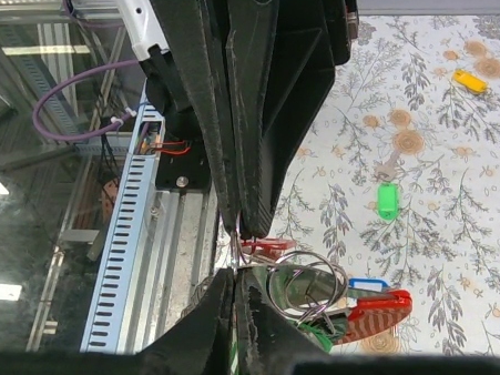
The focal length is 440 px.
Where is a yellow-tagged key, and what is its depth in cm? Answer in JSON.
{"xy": [468, 80], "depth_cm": 59.1}
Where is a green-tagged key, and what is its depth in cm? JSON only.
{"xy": [388, 199], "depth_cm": 51.5}
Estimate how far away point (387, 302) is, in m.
0.166
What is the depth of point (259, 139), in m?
0.142
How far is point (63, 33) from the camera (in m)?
0.709
